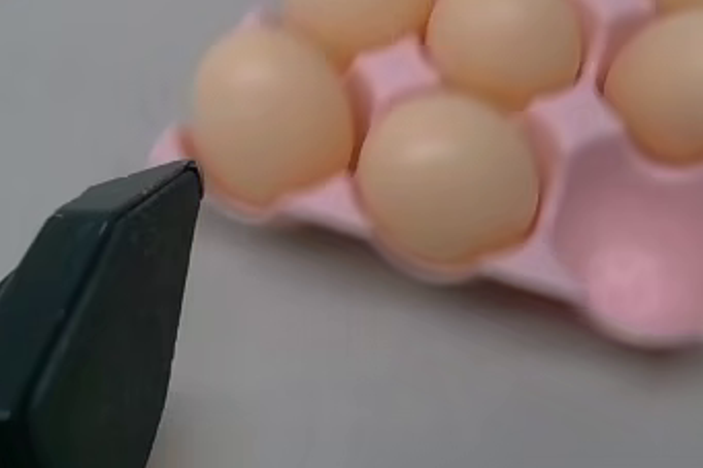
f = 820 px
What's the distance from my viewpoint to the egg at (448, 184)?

6.5 in

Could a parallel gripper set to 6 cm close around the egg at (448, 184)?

Yep

